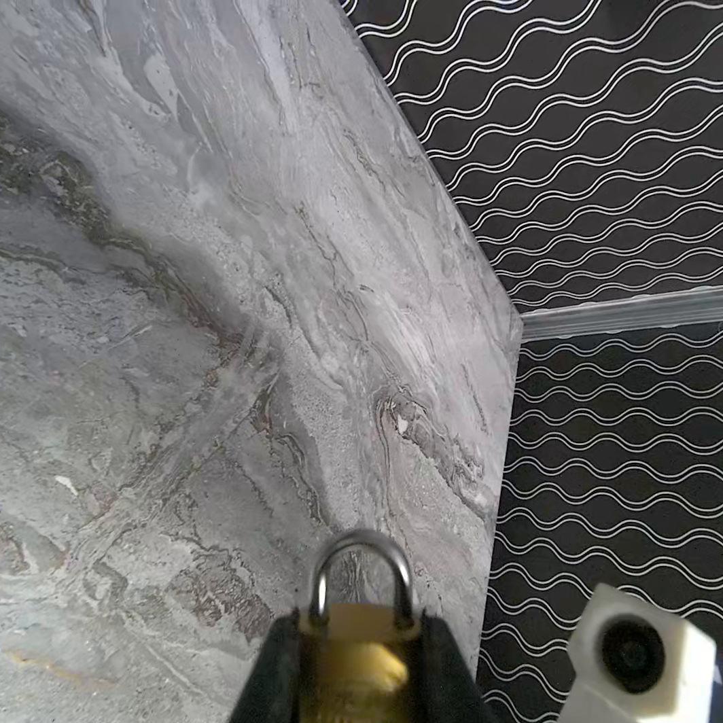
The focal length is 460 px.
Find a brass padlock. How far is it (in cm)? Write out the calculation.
Location: (359, 638)
Endpoints: (302, 643), (414, 644)
Span in the image = √((414 - 302)² + (644 - 643)²) = 112 px
Physical span ≈ 2.0 cm
Depth = focal length · physical span / span in the image = 460 · 2.0 / 112 = 8.2 cm
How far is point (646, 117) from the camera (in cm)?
51.1
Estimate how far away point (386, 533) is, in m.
0.48
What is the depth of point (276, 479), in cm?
36.8
